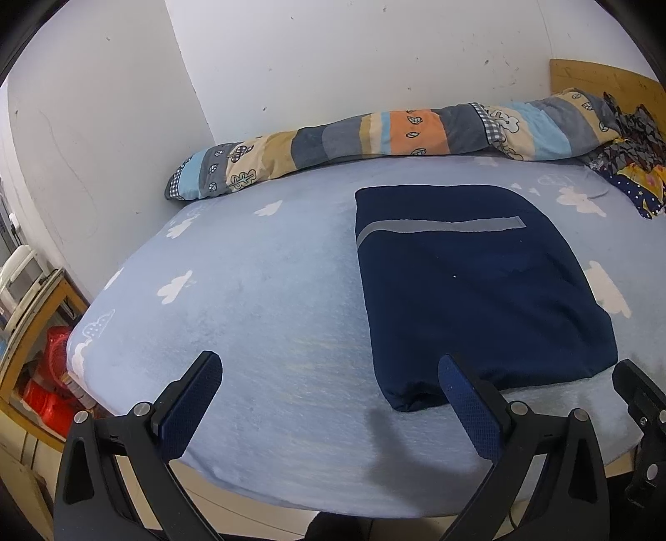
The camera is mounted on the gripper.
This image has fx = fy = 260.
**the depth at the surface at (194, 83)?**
Depth: 95.7 centimeters.

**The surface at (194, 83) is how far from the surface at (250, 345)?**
Close to 149.9 centimeters.

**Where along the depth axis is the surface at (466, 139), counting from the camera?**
The depth is 55.3 centimeters.

